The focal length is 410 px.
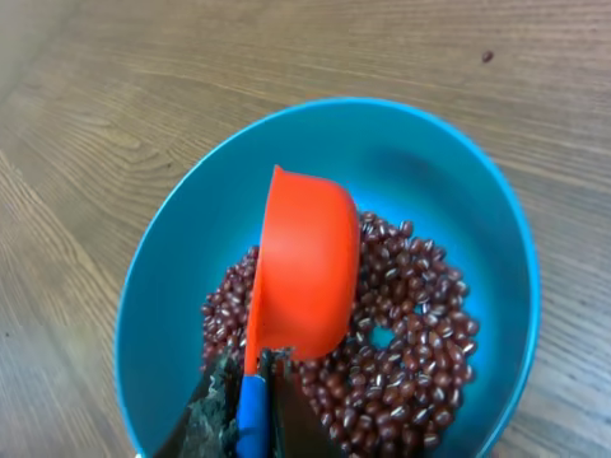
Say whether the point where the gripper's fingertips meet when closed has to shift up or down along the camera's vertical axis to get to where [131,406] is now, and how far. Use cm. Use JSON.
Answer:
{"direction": "down", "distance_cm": 3.7}

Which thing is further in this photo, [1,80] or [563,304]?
[1,80]

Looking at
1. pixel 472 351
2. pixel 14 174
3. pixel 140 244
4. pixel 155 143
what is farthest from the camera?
pixel 14 174

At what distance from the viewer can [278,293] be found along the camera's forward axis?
112 millimetres

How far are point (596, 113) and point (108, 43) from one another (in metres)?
0.61

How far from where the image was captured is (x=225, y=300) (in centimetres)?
22.0

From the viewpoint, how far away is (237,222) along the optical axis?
0.757ft

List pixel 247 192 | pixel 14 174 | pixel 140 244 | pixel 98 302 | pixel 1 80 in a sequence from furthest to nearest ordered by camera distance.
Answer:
1. pixel 1 80
2. pixel 14 174
3. pixel 98 302
4. pixel 247 192
5. pixel 140 244

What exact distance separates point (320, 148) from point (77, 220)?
0.33 m

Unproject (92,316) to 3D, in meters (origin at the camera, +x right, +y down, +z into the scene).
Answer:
(-0.186, 0.076, 0.342)

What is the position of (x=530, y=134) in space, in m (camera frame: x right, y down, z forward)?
(0.130, -0.055, 0.255)

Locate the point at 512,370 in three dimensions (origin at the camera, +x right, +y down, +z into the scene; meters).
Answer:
(0.057, 0.039, 0.121)

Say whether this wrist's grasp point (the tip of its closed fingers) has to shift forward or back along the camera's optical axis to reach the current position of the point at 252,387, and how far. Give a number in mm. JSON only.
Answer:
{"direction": "back", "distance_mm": 20}

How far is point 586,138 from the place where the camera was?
24.1 cm

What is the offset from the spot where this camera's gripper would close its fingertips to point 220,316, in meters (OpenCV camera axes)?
(-0.034, 0.011, 0.118)

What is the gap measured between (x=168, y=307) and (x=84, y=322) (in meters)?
0.19

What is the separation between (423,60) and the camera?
315 millimetres

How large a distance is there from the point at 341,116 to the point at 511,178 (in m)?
0.12

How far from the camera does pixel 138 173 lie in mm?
408

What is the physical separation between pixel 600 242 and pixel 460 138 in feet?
0.39

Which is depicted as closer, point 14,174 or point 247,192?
point 247,192

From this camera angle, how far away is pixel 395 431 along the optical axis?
0.16m

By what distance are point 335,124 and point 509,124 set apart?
0.13m

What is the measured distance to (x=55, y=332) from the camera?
1.157ft

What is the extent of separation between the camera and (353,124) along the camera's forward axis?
188mm

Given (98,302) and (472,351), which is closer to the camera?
(472,351)

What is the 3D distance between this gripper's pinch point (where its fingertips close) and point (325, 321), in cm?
3.0
